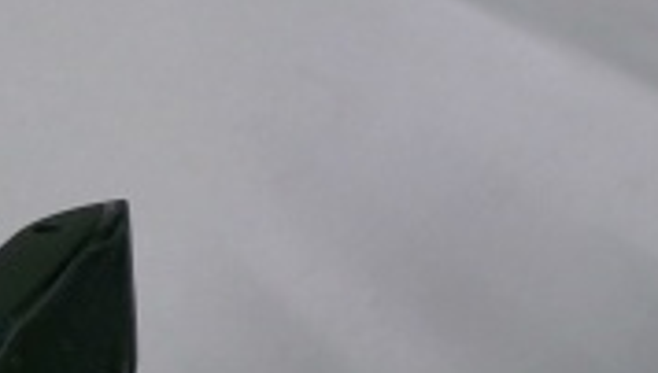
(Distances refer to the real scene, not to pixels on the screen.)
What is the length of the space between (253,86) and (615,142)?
0.281 ft

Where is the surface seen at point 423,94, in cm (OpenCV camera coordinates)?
(2.2, -2.2, 18.9)

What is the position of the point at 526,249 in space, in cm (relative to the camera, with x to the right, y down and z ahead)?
(3.9, 1.2, 15.7)

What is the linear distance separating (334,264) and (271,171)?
0.029 m

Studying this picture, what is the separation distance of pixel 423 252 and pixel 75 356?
9.2 centimetres

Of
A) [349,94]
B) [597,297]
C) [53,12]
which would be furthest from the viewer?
[53,12]

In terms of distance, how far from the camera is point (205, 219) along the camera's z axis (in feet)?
0.564

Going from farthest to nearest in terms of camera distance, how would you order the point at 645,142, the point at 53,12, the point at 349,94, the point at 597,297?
the point at 53,12, the point at 349,94, the point at 645,142, the point at 597,297

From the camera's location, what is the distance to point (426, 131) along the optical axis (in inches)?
7.11

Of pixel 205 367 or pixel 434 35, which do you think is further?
pixel 434 35

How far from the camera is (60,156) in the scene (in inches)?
7.44

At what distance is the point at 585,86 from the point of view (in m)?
0.184

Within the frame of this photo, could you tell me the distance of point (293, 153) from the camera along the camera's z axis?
0.181m

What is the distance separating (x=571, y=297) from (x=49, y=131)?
4.97 inches

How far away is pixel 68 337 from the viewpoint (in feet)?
0.256

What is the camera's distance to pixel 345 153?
18.0cm

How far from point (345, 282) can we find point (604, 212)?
0.054 meters

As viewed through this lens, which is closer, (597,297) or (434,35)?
(597,297)

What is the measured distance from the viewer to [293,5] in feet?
0.710

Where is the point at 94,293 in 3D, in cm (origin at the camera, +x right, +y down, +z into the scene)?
(-2.4, 1.1, 8.3)

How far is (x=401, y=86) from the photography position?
0.627 ft

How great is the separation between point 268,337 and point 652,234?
7.8 centimetres

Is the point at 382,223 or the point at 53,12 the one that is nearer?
the point at 382,223
